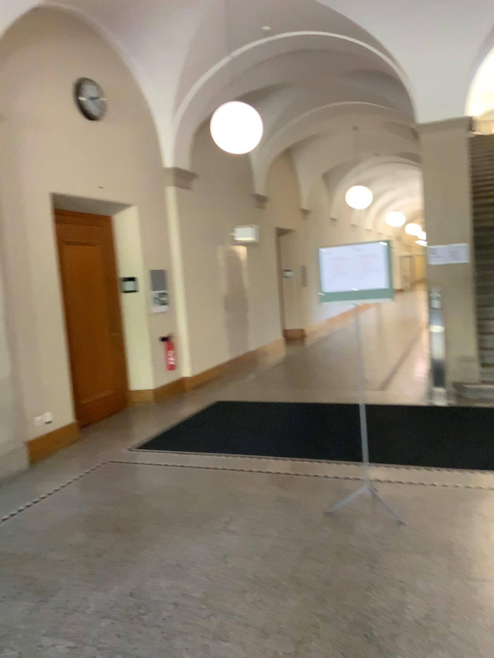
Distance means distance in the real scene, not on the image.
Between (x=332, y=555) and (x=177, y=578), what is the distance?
2.88 ft

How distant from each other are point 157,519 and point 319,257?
209 cm

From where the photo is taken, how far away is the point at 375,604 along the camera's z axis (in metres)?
2.67

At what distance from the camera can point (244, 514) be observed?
3756 mm

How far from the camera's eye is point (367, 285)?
3613mm

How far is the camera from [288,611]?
267 centimetres

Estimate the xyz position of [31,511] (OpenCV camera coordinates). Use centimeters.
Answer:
(-158, 140, 405)

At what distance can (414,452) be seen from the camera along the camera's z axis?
467 cm

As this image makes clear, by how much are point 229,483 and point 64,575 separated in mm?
1510

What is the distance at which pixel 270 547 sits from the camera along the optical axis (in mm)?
3281

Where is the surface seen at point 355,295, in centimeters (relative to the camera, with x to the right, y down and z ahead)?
(73, -17, 368)

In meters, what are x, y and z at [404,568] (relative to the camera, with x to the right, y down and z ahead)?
(0.85, 1.32, 2.96)

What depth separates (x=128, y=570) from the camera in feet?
10.3

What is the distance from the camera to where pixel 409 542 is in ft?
10.6

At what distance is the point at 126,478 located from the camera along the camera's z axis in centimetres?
457
